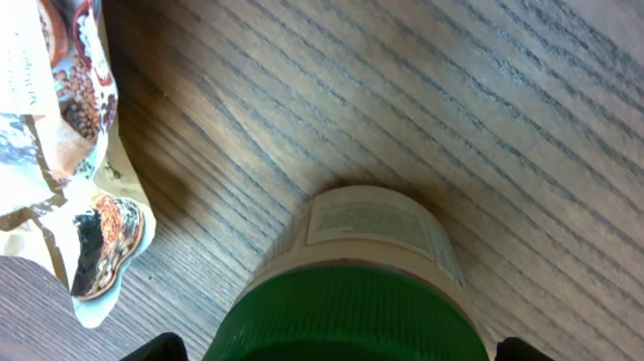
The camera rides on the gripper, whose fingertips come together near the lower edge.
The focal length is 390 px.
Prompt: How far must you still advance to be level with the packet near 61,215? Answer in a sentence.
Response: The approach depth from the fingertips to the packet near 61,215 is about 57 millimeters.

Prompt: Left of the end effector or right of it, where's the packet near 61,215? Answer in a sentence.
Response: The lateral correction needed for the packet near 61,215 is to the left.

